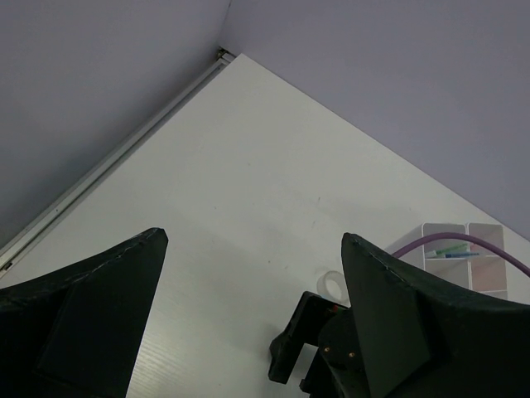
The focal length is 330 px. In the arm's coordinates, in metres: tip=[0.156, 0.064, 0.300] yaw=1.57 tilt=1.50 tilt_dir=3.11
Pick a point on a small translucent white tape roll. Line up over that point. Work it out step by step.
Small translucent white tape roll: at (332, 278)
Where the gripper would land: (160, 350)
Error right in the image ≈ 0.242 m
Error up in the image ≈ 0.125 m
Image right, in the arm's axes = (cos(yaw), sin(yaw)) = (cos(1.57), sin(1.57)) = (0.001, 1.000)
Image up, in the arm's axes = (-sin(yaw), cos(yaw)) = (-1.000, 0.001)
Move = error right × image right + error up × image up = 0.242 × (0.001, 1.000) + 0.125 × (-1.000, 0.001) = (-0.125, 0.242) m
New position = tip + move = (0.156, 0.064) + (-0.125, 0.242) = (0.031, 0.306) m
Distance to move = √((-0.125)² + 0.242²) = 0.272 m
Lined up to begin with (within 0.02 m)? 0.272 ≥ 0.02, so no
